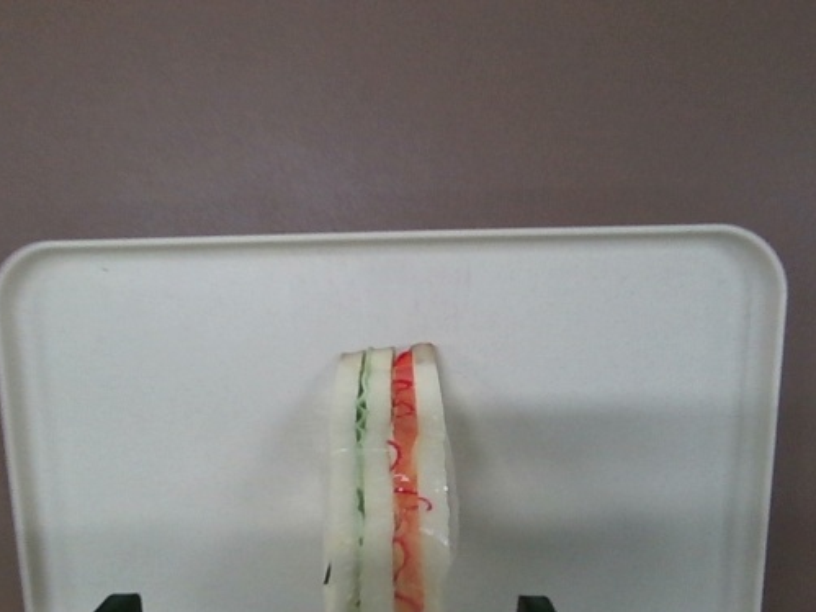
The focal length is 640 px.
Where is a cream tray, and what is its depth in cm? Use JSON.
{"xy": [149, 441], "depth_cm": 32.4}
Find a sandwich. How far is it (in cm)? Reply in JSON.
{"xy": [388, 524], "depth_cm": 24.5}
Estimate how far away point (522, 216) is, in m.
0.300
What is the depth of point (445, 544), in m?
0.242
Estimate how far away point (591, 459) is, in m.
0.316
